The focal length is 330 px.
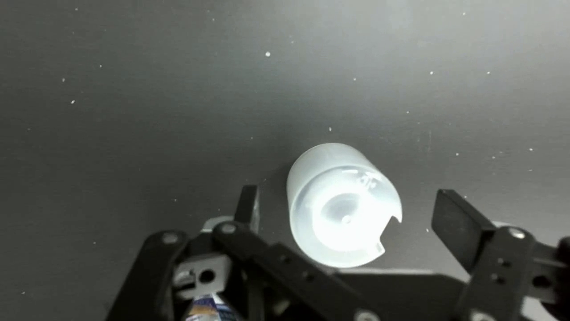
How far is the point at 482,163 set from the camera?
0.219 m

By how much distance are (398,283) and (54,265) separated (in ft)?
0.789

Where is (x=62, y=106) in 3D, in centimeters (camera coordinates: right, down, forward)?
(-13.6, -3.4, 19.8)

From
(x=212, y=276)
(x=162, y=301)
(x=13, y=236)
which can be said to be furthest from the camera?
(x=13, y=236)

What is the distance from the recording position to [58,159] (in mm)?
207

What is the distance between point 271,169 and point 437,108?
0.113m

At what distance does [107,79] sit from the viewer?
7.66 inches

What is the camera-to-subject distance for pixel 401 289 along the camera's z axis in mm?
90

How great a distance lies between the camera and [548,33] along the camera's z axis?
197mm

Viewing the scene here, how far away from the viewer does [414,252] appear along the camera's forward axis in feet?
0.777

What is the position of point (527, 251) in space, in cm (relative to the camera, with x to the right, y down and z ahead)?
(7.5, 2.8, 10.3)

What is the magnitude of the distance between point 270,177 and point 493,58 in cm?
15.6

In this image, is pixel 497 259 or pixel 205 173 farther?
pixel 205 173

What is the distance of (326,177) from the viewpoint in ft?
0.549

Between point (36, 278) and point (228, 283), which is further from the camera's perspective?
point (36, 278)

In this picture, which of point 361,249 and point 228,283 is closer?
point 228,283

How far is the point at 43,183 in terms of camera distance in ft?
0.693

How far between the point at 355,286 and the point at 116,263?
0.666 feet

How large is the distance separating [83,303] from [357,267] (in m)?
0.201

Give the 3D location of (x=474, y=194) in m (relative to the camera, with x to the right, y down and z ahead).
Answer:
(0.129, 0.022, 0.225)

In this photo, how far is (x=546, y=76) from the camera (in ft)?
0.670

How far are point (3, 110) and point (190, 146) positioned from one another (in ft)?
0.367

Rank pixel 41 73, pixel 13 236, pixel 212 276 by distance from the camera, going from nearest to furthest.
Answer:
pixel 212 276 → pixel 41 73 → pixel 13 236
